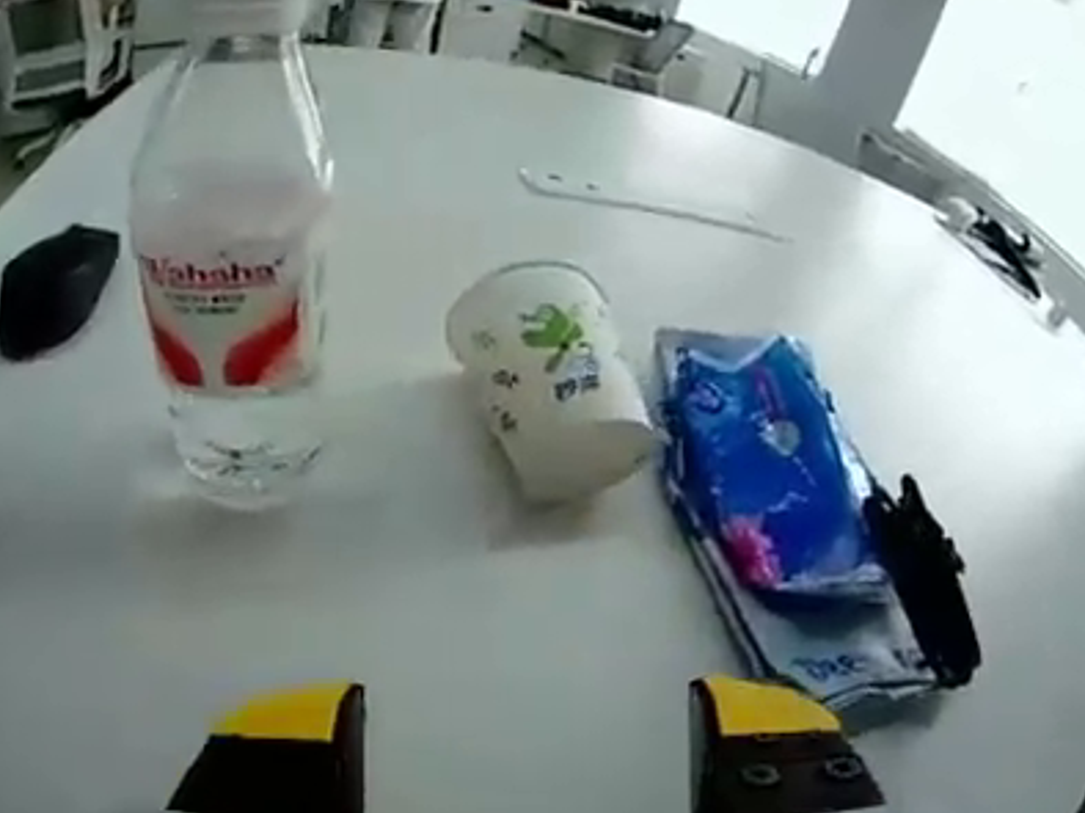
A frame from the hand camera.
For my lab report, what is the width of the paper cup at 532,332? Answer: 5.7 cm.
